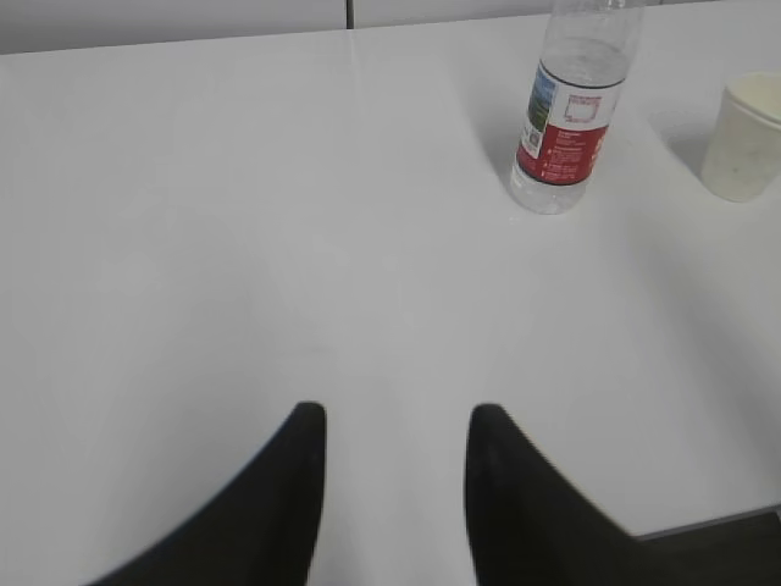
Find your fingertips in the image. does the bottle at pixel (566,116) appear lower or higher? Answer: The bottle at pixel (566,116) is higher in the image.
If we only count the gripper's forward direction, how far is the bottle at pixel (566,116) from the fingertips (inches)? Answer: Around 12.9 inches forward.
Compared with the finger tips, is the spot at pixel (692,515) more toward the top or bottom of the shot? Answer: The spot at pixel (692,515) is closer to the bottom edge than the finger tips.
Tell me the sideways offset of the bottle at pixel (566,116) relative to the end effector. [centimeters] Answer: Probably 11.7 centimeters right.
